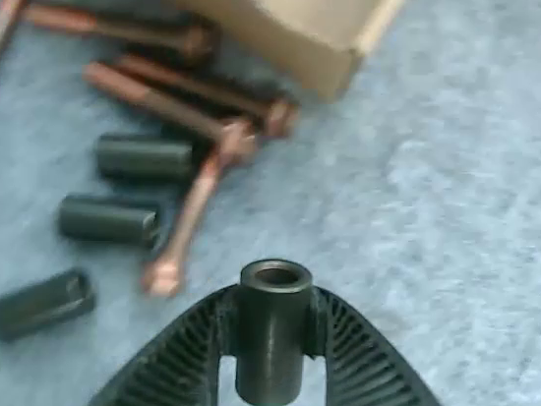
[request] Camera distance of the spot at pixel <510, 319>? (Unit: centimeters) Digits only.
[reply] 18.3
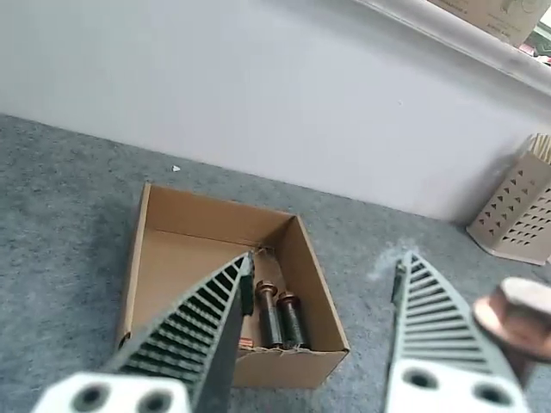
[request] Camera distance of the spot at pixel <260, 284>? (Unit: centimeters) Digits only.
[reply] 34.1
